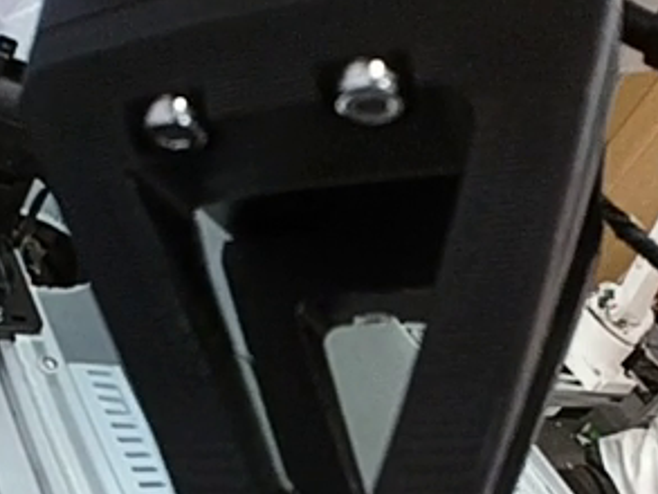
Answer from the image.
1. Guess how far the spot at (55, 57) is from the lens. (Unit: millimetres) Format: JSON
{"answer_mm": 80}
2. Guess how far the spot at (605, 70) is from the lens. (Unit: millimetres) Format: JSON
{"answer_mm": 66}
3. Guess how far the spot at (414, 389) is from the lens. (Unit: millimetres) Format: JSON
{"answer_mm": 68}
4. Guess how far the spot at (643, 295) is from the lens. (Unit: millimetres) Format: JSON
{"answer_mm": 923}
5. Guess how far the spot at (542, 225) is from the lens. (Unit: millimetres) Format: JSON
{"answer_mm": 66}
